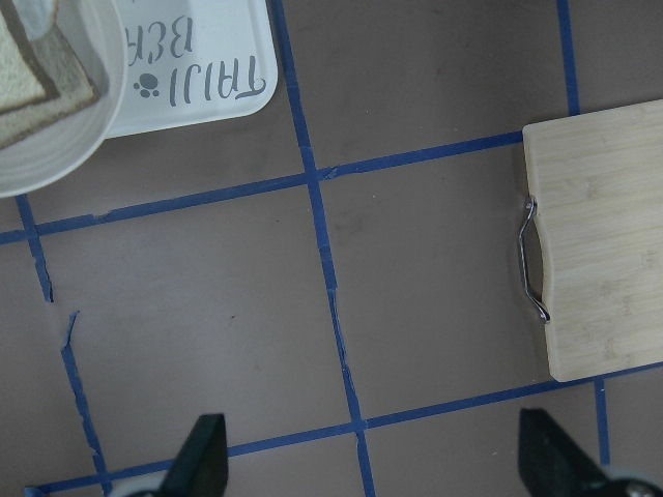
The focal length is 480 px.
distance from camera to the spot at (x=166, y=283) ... 423 mm
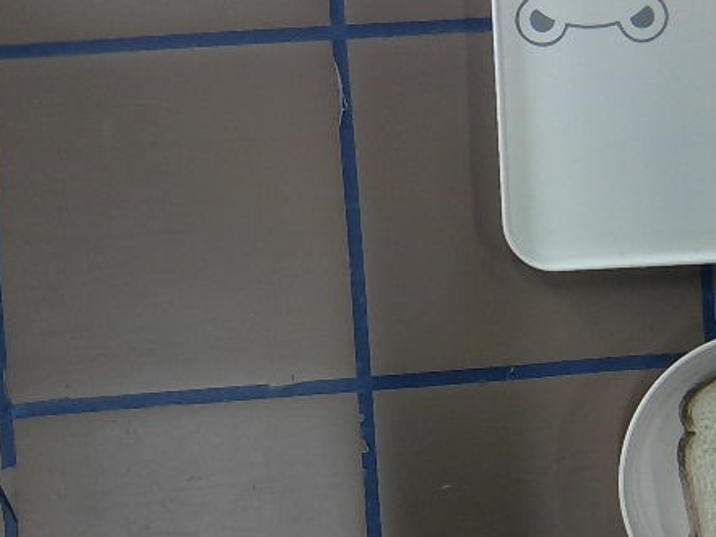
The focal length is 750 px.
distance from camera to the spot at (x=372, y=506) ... 504 mm
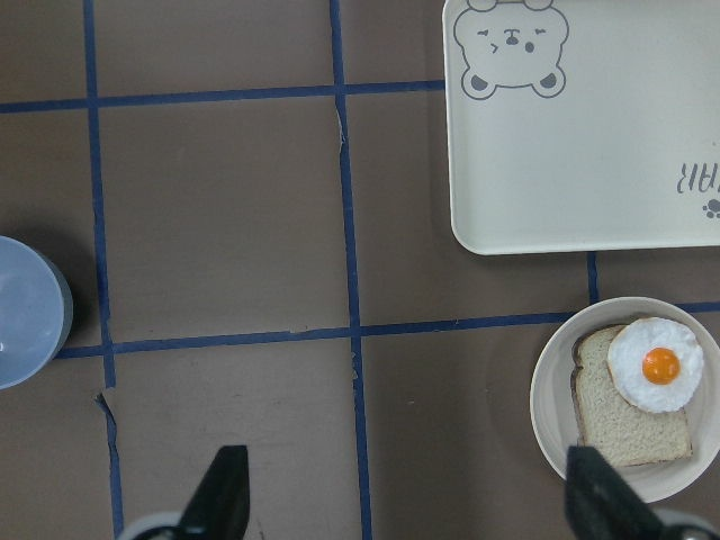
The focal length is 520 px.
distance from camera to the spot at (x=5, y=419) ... 503 mm
